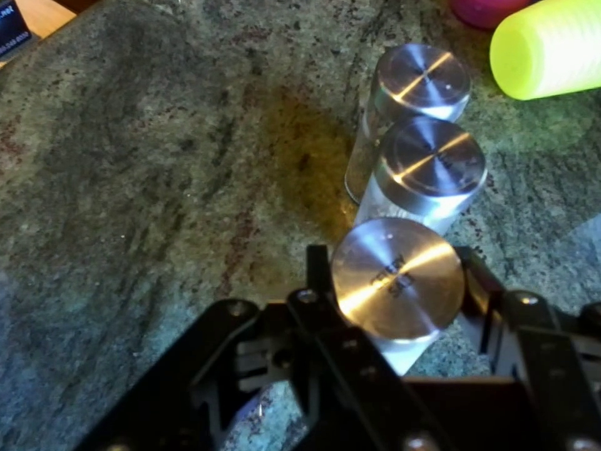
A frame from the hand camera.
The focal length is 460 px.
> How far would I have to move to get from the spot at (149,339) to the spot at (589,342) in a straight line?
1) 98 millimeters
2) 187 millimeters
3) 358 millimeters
2) 187 millimeters
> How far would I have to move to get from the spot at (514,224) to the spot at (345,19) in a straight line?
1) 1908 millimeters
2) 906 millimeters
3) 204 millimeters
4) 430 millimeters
3) 204 millimeters
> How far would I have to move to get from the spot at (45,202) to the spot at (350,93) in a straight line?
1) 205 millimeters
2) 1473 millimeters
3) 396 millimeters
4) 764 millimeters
1) 205 millimeters
